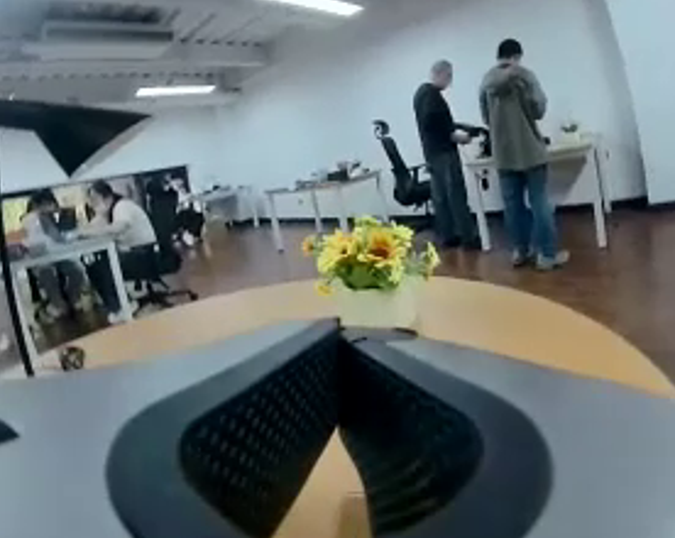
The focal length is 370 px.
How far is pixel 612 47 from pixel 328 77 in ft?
10.12

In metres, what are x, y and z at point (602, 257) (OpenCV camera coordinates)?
(1.730, 0.038, 2.178)

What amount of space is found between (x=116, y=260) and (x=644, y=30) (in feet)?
14.26

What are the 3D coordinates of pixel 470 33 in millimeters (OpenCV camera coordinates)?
(1319, -2170, 2875)

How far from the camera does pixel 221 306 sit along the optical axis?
33.17 inches

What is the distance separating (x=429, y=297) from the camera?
0.70 metres

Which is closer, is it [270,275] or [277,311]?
[277,311]

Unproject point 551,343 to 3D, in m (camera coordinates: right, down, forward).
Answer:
(0.280, 0.114, 0.473)

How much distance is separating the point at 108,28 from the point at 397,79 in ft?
10.41

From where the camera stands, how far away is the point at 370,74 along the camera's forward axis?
3.67 meters

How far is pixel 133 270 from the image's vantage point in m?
2.62

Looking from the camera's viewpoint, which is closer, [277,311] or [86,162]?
[86,162]

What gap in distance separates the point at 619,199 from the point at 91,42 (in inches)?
210.12

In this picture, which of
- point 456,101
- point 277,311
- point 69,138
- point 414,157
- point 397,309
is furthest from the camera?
point 414,157

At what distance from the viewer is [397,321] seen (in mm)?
606

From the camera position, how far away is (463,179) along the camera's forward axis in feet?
9.49

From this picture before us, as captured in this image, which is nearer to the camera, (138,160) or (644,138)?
(644,138)

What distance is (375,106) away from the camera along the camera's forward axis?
12.432 ft

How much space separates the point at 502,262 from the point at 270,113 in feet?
12.21

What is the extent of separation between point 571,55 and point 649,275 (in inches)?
79.76

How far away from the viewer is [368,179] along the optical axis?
3.75m

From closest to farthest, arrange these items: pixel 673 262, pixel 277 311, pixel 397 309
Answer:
pixel 397 309 < pixel 277 311 < pixel 673 262

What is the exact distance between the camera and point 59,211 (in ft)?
8.54
